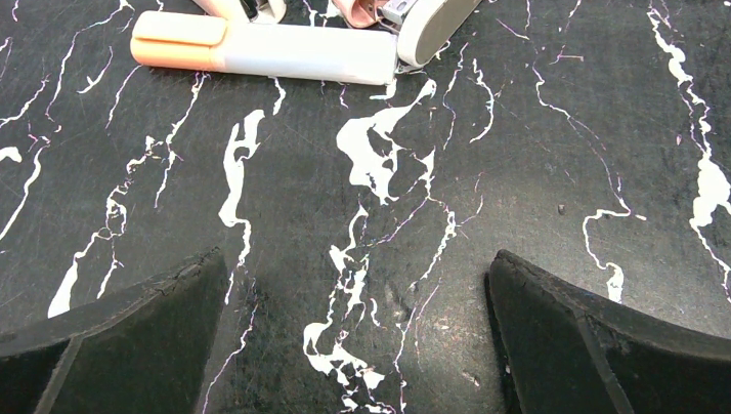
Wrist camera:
Work out how far the orange-capped highlighter at [266, 48] is from the camera's viewpoint. around 0.183 m
Is the separation between the spot at [572, 25] and the camera under 0.08 m? Yes or no? no
Tell me how far into the scene the spot at [523, 5] sits, measured from the camera. around 0.196 m
